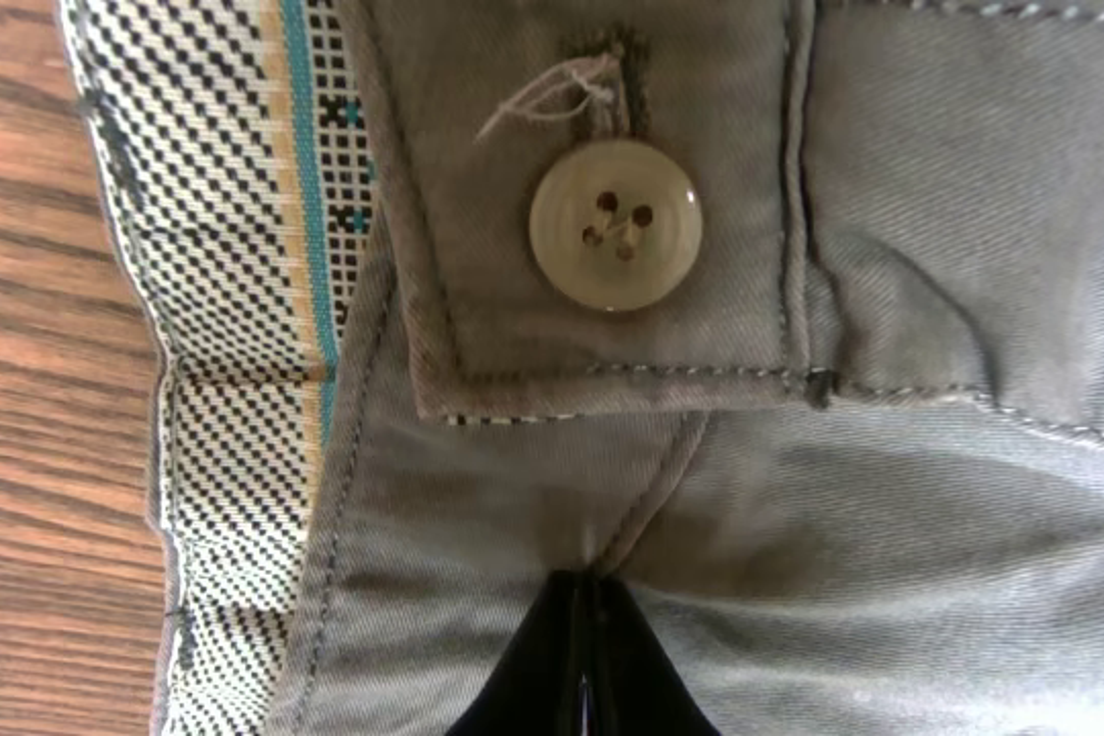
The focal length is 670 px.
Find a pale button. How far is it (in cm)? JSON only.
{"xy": [616, 207], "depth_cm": 6.7}
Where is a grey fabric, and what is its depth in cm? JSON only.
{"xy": [925, 559], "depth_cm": 9.0}
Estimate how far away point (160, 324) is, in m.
0.077
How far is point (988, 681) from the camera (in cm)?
10.2
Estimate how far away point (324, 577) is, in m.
0.092
